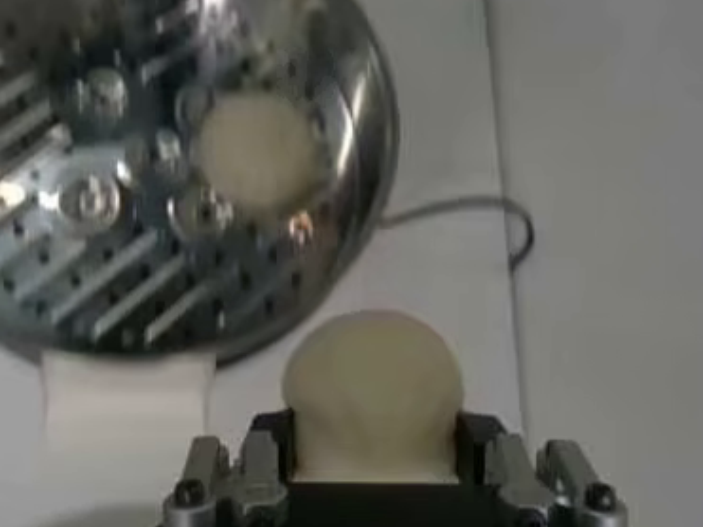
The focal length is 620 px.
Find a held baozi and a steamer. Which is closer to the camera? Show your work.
Held baozi: pixel (372, 395), depth ≈ 21.6 cm
Steamer: pixel (108, 135), depth ≈ 41.1 cm
Comparison: 21.6 < 41.1
Closer: held baozi
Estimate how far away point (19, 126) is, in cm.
40.0
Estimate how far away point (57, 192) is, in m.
0.395
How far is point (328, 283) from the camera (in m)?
0.347
